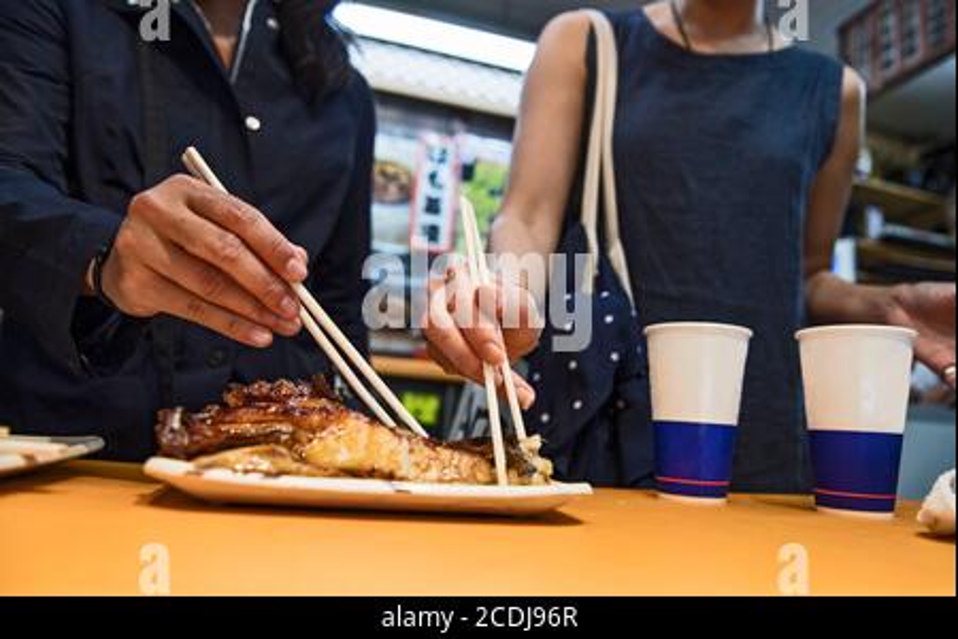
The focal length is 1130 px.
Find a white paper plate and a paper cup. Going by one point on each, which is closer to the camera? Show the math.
White paper plate: pixel (362, 493), depth ≈ 51.6 cm
Paper cup: pixel (856, 414), depth ≈ 63.3 cm
Depths: 51.6 < 63.3
Closer to the camera: white paper plate
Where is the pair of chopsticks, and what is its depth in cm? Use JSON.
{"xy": [328, 333], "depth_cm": 60.2}
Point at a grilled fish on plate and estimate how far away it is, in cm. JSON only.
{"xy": [339, 459], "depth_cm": 55.0}
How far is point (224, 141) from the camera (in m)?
0.802
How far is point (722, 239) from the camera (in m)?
0.922
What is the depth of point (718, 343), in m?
0.656
